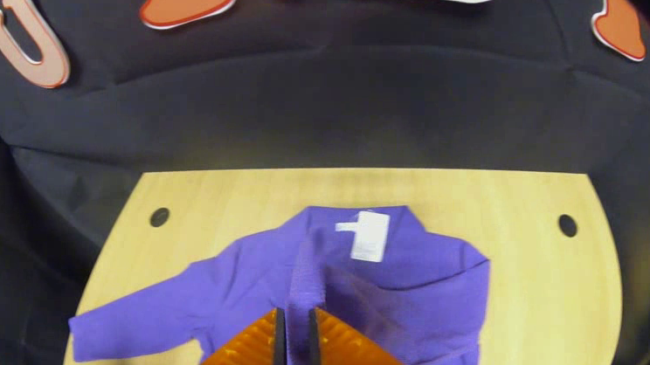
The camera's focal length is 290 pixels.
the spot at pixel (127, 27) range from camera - 0.23m
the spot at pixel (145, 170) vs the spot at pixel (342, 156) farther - the spot at pixel (145, 170)
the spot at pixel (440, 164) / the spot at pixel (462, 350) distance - 0.38m
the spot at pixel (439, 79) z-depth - 0.31m
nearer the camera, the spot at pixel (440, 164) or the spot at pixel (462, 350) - the spot at pixel (462, 350)
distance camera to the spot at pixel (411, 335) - 0.33m
